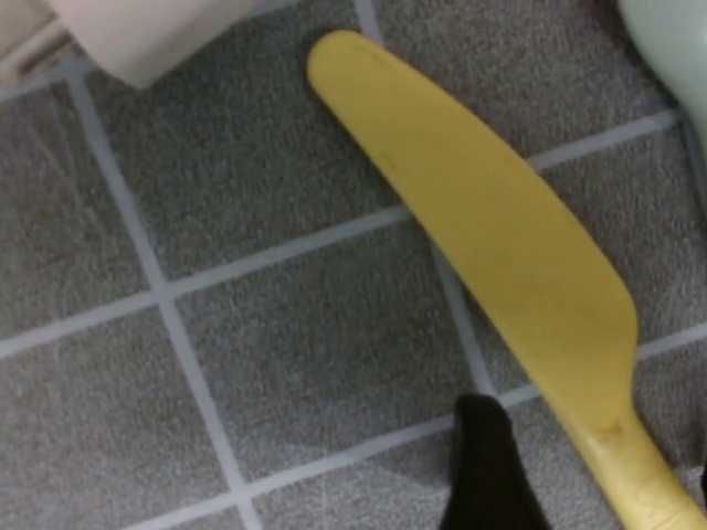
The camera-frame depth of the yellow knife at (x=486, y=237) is 5 inches.
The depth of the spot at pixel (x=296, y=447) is 5 inches.
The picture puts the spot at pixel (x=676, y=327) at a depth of 5 inches.
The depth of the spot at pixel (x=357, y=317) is 5 inches.
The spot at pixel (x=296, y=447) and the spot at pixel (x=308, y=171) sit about 2 inches from each other.
